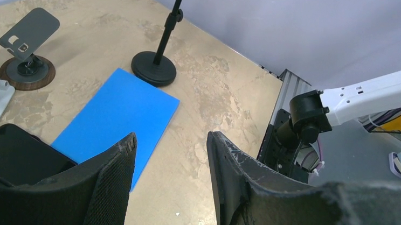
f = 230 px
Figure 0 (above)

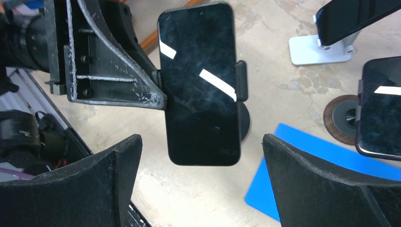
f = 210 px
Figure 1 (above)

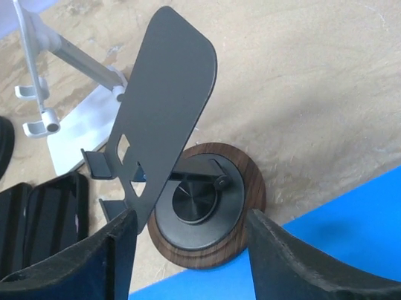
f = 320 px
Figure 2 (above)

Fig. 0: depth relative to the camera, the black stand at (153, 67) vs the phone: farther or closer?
Farther
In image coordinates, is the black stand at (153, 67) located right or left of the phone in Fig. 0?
Right
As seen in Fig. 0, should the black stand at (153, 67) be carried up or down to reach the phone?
Down
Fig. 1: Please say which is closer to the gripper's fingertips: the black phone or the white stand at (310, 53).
The black phone
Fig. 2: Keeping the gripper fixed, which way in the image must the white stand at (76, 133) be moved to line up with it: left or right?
Right
